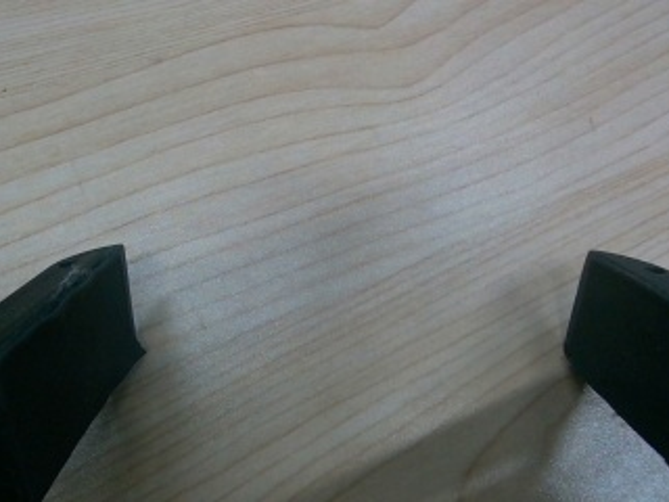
| the point at 394,335 to the point at 387,187 dist (centimeters) | 3.8 |
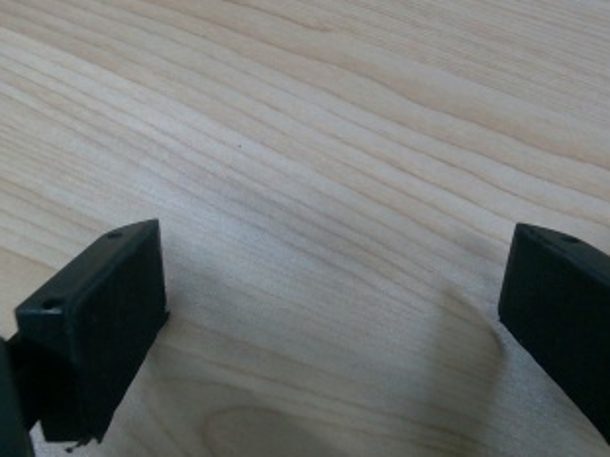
| the point at 573,75 to the point at 501,293 dist (centimeters) | 9.6 |
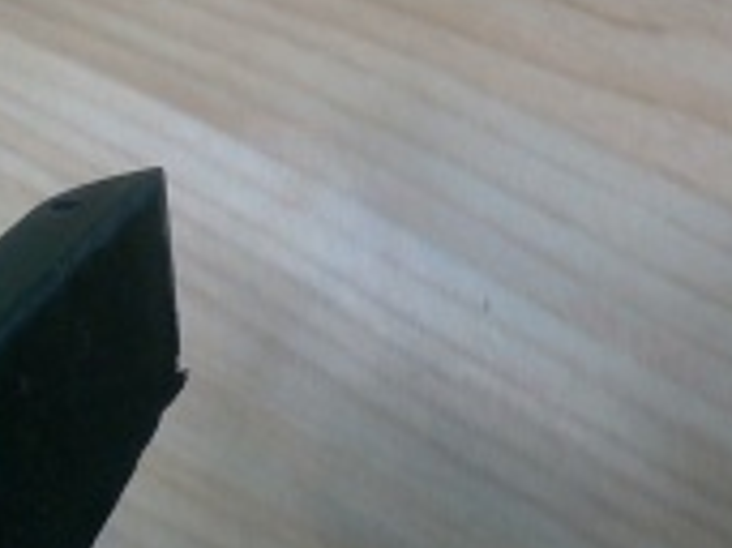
| the point at 211,117 to the point at 464,62 dist (centimeters) | 4.4 |
